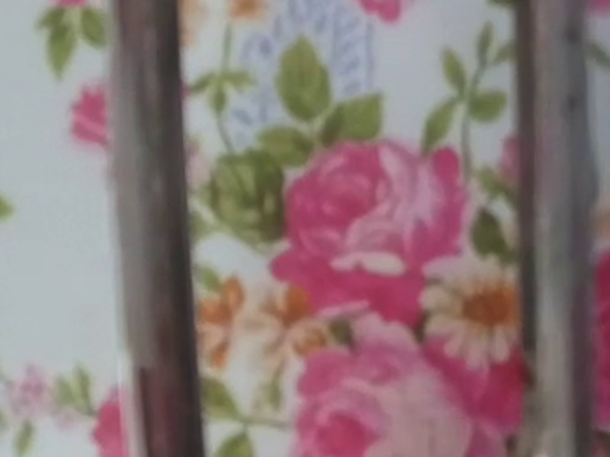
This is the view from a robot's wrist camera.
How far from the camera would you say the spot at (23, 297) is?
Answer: About 14.0 cm.
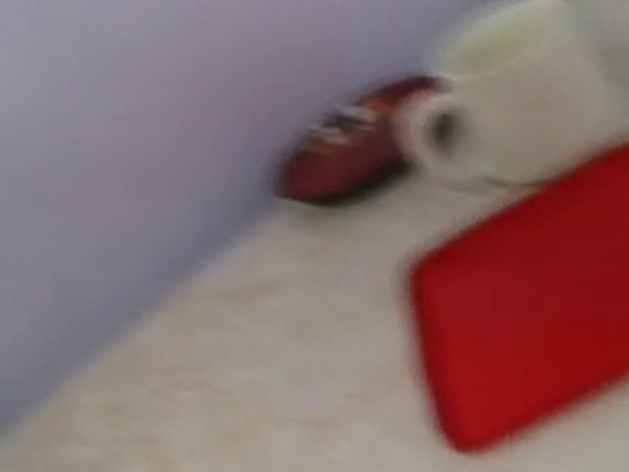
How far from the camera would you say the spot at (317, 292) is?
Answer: About 70.8 cm.
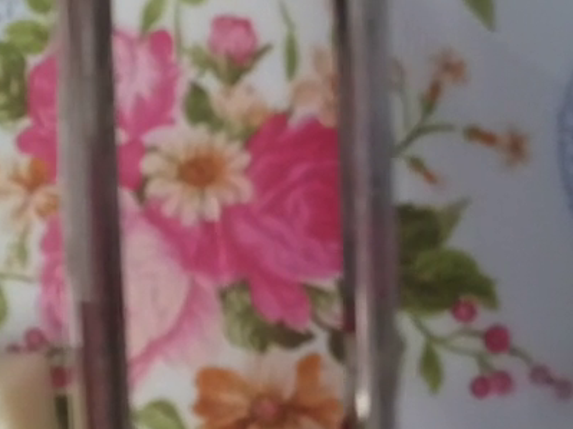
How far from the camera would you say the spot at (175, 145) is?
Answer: About 11.7 cm.
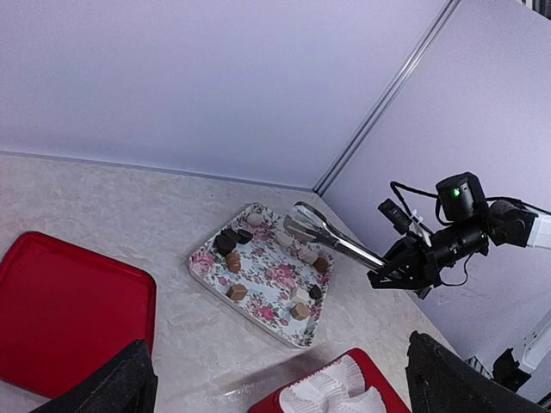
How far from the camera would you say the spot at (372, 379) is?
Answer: About 36.5 cm.
